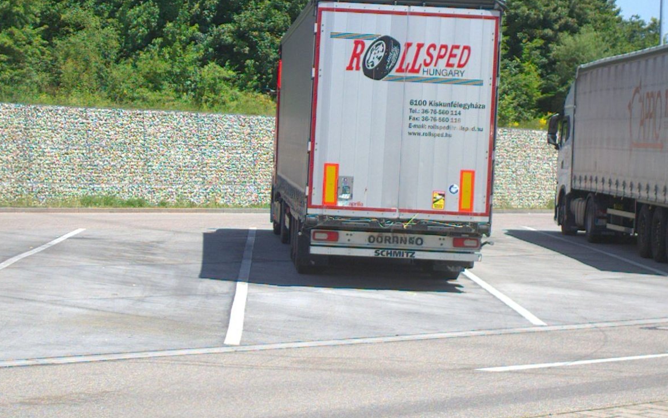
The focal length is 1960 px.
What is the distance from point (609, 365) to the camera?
17.4 metres

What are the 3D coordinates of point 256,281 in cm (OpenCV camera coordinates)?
(-107, 99, 2716)

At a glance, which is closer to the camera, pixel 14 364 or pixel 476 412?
pixel 476 412

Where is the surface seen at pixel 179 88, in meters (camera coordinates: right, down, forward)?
(-4.47, -3.46, 56.79)

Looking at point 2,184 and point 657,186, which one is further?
point 2,184

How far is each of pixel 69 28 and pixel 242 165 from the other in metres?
6.31

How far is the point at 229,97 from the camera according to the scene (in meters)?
57.7

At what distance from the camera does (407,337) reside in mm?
20403

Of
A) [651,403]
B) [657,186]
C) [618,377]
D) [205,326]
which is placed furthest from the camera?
[657,186]

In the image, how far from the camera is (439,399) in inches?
554

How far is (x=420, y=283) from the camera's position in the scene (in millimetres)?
28136

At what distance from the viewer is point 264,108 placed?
57.7 m

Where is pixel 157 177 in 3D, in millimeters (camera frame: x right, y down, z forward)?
(-4762, -831, 52806)

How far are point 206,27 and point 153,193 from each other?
7093mm

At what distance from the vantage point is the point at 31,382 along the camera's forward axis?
1509 cm

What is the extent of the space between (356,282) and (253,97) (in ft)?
103

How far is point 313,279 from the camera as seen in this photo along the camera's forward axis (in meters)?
28.1

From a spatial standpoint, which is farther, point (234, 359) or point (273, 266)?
point (273, 266)

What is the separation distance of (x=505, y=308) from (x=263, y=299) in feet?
9.96

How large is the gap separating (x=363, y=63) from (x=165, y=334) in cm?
780

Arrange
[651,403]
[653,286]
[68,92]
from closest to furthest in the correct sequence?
[651,403], [653,286], [68,92]

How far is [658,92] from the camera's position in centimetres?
3822

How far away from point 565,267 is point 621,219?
32.1ft
